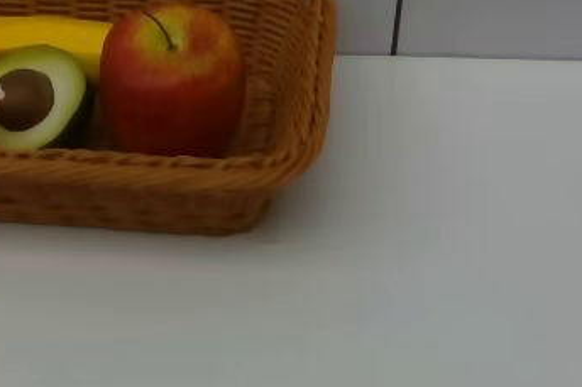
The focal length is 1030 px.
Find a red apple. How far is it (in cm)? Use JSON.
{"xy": [173, 80], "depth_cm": 54.2}
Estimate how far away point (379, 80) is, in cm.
68.1
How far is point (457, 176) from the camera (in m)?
0.615
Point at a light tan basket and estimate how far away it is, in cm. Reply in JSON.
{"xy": [44, 198], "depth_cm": 55.2}
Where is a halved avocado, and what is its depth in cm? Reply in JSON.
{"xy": [27, 95], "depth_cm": 57.3}
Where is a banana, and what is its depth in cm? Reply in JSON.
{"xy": [4, 39], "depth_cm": 61.0}
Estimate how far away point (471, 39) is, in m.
0.696
